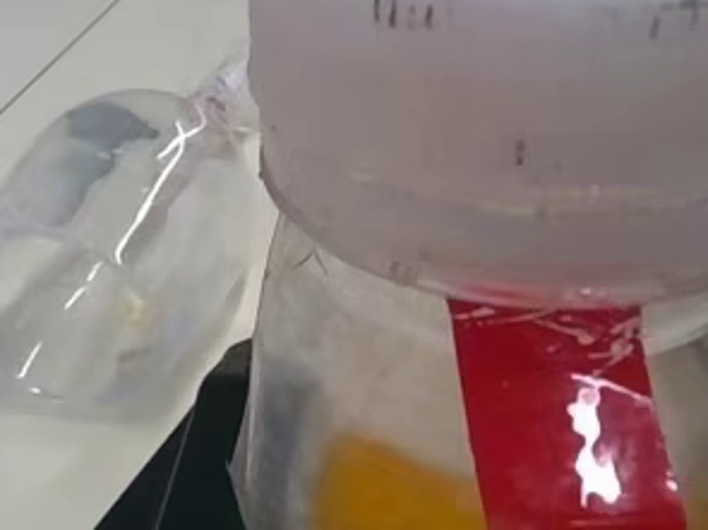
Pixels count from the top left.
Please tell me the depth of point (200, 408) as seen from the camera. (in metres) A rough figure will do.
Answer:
0.07 metres
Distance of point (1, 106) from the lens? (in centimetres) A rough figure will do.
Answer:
41 centimetres
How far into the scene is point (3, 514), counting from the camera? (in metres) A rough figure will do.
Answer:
0.23 metres
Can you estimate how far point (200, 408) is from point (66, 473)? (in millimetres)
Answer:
181 millimetres
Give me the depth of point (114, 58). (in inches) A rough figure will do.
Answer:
18 inches
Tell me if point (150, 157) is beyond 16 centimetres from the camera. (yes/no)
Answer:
Yes
